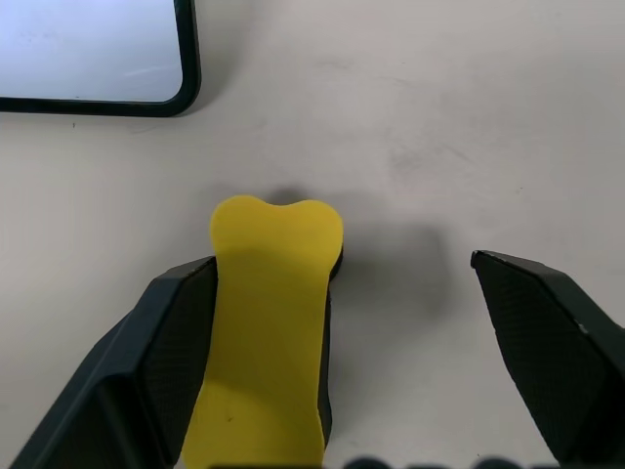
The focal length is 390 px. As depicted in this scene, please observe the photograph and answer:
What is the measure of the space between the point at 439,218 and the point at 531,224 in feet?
0.095

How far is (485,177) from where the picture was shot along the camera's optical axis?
0.119 meters

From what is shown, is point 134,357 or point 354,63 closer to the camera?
point 134,357

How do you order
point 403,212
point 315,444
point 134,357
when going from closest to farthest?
point 134,357
point 315,444
point 403,212

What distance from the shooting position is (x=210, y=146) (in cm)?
11.4

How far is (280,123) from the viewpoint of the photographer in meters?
0.116

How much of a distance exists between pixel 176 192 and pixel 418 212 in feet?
0.240

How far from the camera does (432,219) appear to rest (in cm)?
11.8

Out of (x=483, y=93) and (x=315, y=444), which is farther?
(x=483, y=93)

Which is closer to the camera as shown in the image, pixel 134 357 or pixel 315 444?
pixel 134 357

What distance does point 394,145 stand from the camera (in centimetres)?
11.8

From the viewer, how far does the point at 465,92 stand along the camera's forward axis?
0.119 metres

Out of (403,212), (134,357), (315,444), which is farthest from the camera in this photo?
(403,212)

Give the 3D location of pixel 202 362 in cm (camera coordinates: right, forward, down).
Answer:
(-2.3, 8.3, 2.8)

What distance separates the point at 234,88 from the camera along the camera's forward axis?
0.373 feet

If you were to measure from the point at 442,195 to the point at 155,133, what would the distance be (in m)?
0.088

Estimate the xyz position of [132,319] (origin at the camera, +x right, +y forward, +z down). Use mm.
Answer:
(-30, 65, 15)

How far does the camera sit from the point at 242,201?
9.8 centimetres

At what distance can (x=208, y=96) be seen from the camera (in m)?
0.113

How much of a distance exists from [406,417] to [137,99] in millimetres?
116

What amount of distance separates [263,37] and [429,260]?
3.27 inches

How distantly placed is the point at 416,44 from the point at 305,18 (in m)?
0.035

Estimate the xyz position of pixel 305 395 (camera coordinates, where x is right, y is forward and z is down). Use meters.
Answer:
(-0.001, 0.087, 0.036)
